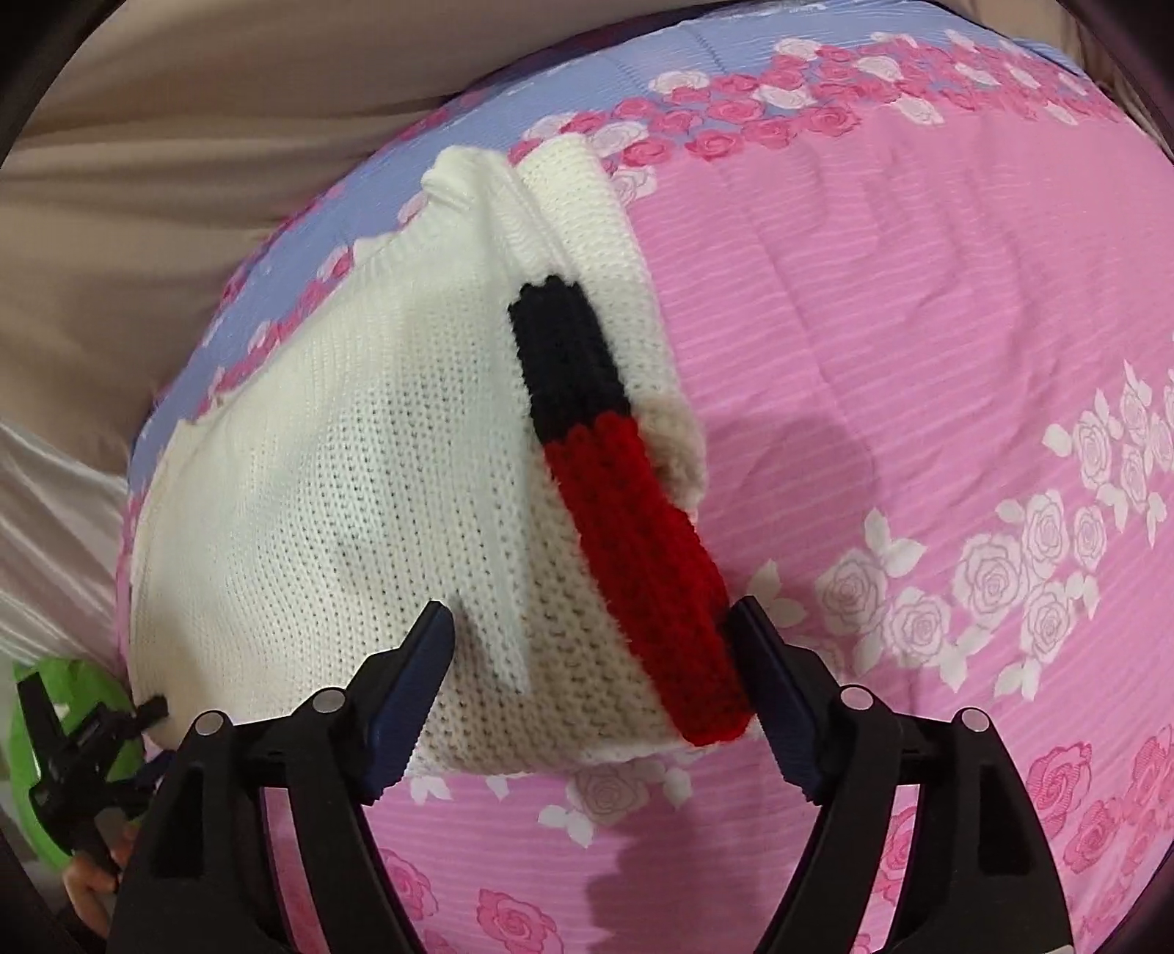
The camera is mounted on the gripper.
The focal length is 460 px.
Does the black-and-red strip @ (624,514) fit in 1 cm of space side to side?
No

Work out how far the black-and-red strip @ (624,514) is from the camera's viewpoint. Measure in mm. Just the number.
110

